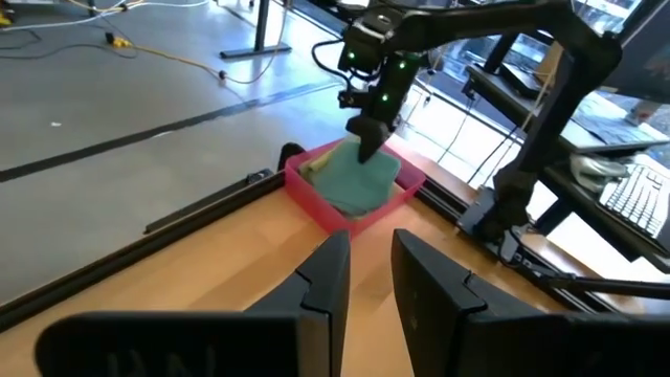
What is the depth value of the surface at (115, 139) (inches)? Its depth is about 71.5 inches.
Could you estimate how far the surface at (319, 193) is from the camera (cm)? I'd estimate 65.3 centimetres.
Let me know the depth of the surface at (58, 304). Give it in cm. I'd estimate 41.2 centimetres.
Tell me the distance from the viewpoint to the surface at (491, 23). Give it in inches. Roughly 19.5 inches from the viewpoint.
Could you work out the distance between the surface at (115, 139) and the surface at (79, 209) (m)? ~0.526 metres
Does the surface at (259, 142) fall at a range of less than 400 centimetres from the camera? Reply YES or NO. YES.
